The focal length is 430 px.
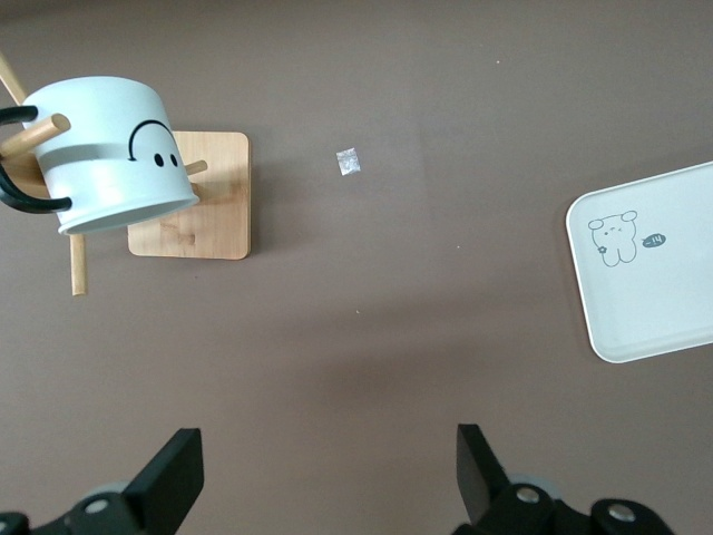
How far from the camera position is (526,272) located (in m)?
0.544

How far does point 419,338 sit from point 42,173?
1.401ft

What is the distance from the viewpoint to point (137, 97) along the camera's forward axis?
285 mm

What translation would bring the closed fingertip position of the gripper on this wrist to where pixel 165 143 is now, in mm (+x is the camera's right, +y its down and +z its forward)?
(-125, -152, 133)

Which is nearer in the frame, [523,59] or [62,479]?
[523,59]

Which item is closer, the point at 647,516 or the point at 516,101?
the point at 647,516

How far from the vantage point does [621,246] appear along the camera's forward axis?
532 millimetres

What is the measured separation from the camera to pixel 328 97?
536mm

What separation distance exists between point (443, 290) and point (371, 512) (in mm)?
322

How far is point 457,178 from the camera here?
0.537m

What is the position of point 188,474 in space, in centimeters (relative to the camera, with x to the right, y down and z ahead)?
(-5.5, 6.5, 13.8)

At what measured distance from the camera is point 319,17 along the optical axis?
526 mm

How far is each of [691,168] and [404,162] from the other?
34.5 centimetres

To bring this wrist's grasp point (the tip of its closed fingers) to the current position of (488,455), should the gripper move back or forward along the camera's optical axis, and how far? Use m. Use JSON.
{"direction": "back", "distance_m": 0.039}

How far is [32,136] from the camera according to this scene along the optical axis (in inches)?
9.06

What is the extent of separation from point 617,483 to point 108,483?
69.8 cm

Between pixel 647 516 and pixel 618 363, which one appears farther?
pixel 618 363

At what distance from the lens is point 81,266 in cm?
32.9

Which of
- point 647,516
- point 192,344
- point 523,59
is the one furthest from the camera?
point 192,344

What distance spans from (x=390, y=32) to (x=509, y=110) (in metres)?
0.174

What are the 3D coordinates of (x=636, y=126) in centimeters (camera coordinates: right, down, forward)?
(33.5, -17.6, 51.7)

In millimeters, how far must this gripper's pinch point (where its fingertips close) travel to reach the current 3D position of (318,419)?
440

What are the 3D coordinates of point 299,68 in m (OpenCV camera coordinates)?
(-0.076, -0.253, 0.534)

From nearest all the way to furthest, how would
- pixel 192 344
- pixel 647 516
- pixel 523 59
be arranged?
pixel 647 516
pixel 523 59
pixel 192 344

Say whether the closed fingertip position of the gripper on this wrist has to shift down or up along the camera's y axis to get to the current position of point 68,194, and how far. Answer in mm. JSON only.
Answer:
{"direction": "up", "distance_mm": 111}

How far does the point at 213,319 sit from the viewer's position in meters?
0.575

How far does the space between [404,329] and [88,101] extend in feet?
1.355
